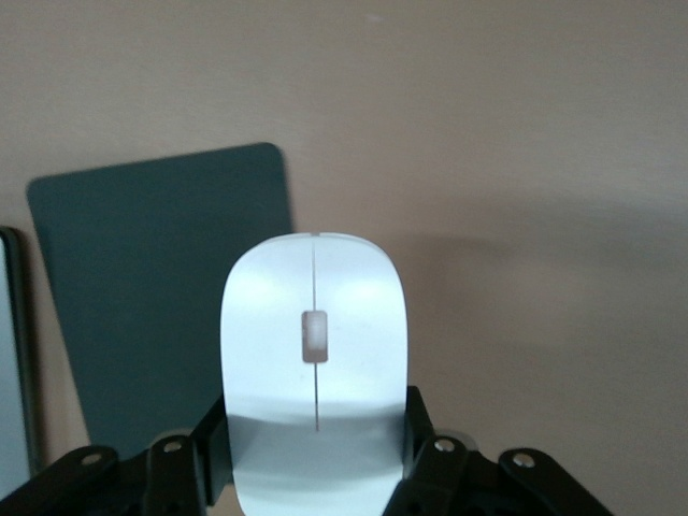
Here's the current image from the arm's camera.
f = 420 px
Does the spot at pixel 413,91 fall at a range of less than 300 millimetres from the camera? yes
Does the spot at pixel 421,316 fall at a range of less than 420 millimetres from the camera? yes
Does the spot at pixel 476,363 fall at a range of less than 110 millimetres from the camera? no
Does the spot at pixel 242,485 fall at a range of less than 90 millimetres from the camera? no
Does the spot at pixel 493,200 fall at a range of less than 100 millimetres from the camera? no
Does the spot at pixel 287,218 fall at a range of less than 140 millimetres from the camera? no
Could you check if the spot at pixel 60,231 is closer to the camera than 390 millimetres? yes
